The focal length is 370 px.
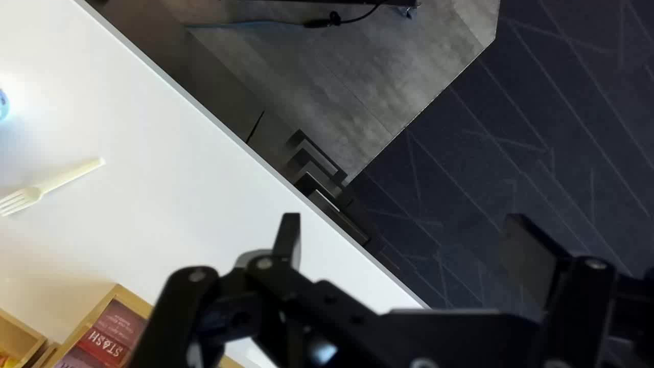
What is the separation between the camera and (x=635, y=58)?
1389 mm

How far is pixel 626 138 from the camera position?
4.900 ft

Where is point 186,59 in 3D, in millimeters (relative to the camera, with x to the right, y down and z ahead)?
(-476, -419, 1242)

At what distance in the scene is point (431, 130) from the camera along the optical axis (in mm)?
1416

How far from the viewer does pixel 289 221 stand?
0.483 ft

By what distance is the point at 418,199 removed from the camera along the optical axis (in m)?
1.507

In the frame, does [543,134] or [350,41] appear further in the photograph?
[543,134]

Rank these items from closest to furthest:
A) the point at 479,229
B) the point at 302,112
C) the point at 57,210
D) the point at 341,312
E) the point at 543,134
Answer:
the point at 341,312 < the point at 57,210 < the point at 302,112 < the point at 543,134 < the point at 479,229

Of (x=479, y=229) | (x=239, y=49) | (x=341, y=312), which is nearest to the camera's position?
(x=341, y=312)

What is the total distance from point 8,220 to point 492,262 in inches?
63.98

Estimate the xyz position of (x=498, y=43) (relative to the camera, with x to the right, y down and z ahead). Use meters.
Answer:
(0.601, -0.505, 1.334)

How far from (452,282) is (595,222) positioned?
661 mm

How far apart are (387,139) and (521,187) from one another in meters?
0.604

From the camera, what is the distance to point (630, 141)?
1501mm

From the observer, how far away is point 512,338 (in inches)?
3.44

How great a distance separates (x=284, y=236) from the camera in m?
0.135

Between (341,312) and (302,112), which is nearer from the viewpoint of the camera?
(341,312)

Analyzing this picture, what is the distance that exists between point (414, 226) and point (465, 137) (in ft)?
1.326

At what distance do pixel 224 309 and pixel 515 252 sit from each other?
0.112m

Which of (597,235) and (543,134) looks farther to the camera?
(597,235)

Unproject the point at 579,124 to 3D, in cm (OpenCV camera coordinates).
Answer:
(96.9, -23.5, 145.8)

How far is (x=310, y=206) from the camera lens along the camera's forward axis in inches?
22.53

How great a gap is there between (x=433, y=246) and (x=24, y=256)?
53.82 inches
